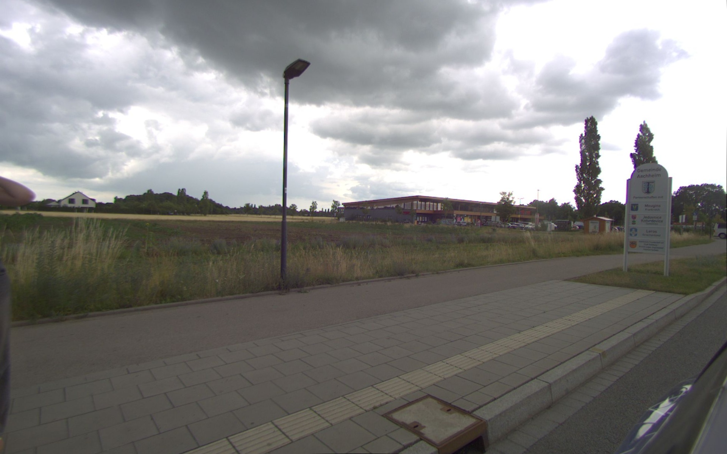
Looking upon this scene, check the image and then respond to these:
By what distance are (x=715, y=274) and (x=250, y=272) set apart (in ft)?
37.7

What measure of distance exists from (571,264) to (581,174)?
178 feet

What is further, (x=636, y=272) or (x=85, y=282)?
(x=636, y=272)

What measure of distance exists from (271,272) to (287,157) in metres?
2.17

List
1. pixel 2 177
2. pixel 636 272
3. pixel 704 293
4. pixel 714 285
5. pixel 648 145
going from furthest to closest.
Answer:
pixel 648 145, pixel 636 272, pixel 714 285, pixel 704 293, pixel 2 177

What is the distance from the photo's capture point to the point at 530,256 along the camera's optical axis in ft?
47.2

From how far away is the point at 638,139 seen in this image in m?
52.4

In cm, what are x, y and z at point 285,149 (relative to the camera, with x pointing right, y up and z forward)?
(-141, 137, 728)

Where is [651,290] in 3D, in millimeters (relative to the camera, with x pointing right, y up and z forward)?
(5783, -1295, 7418)

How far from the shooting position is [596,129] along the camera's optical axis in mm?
57095

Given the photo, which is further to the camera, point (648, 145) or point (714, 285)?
point (648, 145)

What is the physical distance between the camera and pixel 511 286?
7.96m

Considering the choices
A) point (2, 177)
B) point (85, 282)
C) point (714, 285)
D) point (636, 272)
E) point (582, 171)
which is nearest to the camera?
point (2, 177)

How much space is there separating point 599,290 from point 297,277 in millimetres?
5944

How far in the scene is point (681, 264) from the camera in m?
12.0

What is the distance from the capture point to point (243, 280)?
281 inches

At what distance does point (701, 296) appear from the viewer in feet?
23.2

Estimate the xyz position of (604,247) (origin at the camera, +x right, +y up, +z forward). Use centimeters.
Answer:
(1234, -121, 1887)

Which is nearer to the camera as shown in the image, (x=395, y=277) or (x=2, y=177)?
(x=2, y=177)

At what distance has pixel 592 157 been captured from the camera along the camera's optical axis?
57.3 m

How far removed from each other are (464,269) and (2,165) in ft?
32.7

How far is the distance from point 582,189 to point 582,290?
59676 millimetres

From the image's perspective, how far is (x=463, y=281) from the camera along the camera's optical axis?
28.1ft
